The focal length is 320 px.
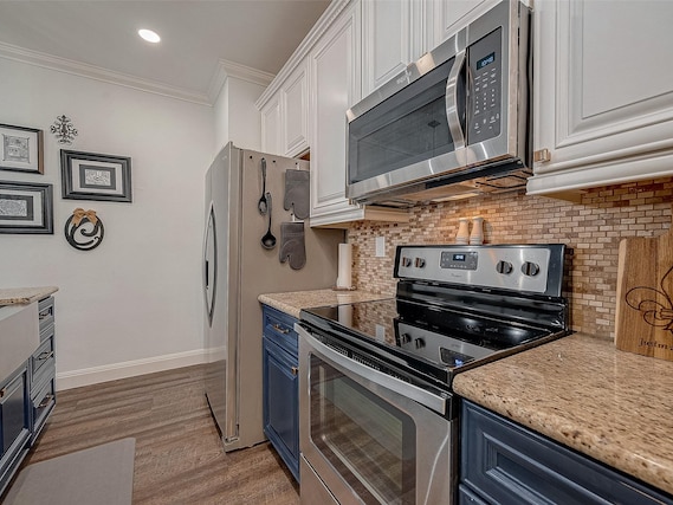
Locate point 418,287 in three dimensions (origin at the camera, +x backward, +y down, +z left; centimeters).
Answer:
(-149, 17, -38)

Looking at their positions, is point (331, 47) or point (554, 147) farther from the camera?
point (331, 47)

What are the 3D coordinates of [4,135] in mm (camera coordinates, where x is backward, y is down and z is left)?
(-2361, -883, 2505)

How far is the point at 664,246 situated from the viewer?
31.0 inches

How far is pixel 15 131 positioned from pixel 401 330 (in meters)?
3.21

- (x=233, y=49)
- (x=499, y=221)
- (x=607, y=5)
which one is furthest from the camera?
(x=233, y=49)

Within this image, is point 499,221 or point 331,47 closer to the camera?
point 499,221

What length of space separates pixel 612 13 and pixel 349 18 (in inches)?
46.8

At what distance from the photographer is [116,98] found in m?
2.78

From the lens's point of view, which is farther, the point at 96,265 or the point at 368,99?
the point at 96,265

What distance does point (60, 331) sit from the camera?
8.51ft

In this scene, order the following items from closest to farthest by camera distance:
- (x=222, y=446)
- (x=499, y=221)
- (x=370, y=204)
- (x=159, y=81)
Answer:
(x=499, y=221), (x=370, y=204), (x=222, y=446), (x=159, y=81)

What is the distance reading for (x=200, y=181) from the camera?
315 cm

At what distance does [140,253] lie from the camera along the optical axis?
9.46 ft

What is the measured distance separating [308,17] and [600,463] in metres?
2.54

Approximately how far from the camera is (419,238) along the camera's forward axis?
1641 millimetres

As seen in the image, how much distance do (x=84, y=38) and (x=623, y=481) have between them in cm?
348

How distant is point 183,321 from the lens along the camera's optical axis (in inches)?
121

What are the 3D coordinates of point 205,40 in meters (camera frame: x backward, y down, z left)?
(-2.33, -1.56, 0.97)

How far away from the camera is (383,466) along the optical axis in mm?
921

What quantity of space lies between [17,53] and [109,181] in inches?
42.4

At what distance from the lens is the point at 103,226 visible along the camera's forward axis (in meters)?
2.72

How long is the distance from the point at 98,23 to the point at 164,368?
2.79 metres
